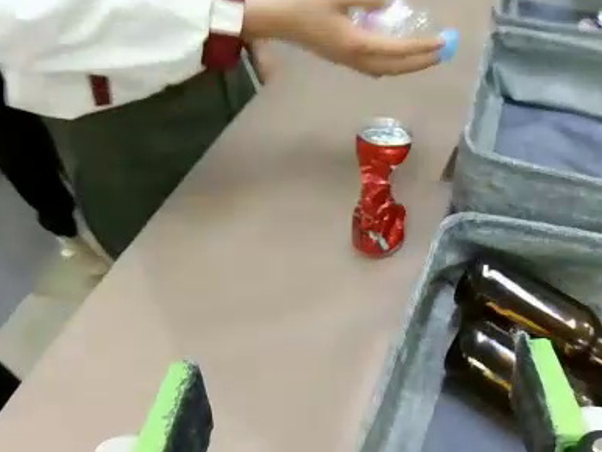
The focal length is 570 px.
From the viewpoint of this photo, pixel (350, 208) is 0.598 metres away.
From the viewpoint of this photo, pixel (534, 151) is 0.616 metres away.
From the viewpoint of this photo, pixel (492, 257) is 0.445 metres away.
